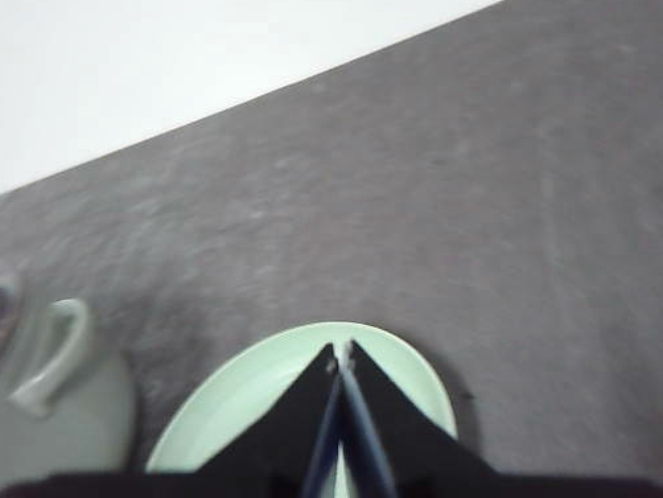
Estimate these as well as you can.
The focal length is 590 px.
1. Depth reading at the plate at (241, 410)?
[A] 40.9 centimeters
[B] 22.1 centimeters
A
2. How far do you reckon the spot at (173, 285) is from the plate at (241, 410)?
[A] 9.2 centimeters
[B] 19.4 centimeters
B
3. The spot at (625, 221) is how far from the camera?
[A] 18.9 centimeters
[B] 39.5 centimeters
B
4. which is deeper the spot at (260, 68) or the spot at (62, 484)
[A] the spot at (260, 68)
[B] the spot at (62, 484)
A
5. please estimate depth for the spot at (293, 344)
[A] 152.3 centimeters
[B] 292.0 centimeters
[C] 41.4 centimeters
[D] 79.4 centimeters
C
